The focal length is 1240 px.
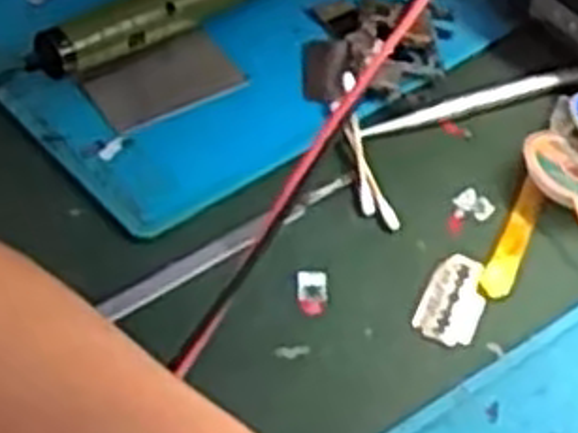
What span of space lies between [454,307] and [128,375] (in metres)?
0.150

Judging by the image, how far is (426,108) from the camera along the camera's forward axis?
54.1 cm

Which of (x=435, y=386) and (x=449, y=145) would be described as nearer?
(x=435, y=386)

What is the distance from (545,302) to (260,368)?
0.371 ft

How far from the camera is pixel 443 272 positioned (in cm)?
48.4

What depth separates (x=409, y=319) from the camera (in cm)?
46.9

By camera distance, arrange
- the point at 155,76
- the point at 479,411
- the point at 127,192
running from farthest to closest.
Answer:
the point at 155,76, the point at 127,192, the point at 479,411

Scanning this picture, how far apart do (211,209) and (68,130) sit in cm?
7.5

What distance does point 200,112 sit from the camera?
53.8 cm

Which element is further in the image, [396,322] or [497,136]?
[497,136]

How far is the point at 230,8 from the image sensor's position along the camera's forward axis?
0.569 m

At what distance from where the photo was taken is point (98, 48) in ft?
1.718

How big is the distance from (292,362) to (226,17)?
18.5 centimetres

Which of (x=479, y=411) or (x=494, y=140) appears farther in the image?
(x=494, y=140)

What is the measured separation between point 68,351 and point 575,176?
0.235 metres

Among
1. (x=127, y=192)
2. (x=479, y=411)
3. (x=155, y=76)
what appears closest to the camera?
(x=479, y=411)

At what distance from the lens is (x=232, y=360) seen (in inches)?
17.93

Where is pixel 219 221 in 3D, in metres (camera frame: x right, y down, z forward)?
(-0.028, 0.002, 0.493)

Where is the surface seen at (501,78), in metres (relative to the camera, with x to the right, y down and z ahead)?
(0.096, -0.063, 0.557)

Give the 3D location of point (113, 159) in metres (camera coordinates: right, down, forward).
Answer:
(-0.072, -0.024, 0.511)

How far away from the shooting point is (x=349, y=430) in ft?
1.416

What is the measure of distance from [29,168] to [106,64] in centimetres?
6.1

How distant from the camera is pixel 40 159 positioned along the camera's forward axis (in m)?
0.505
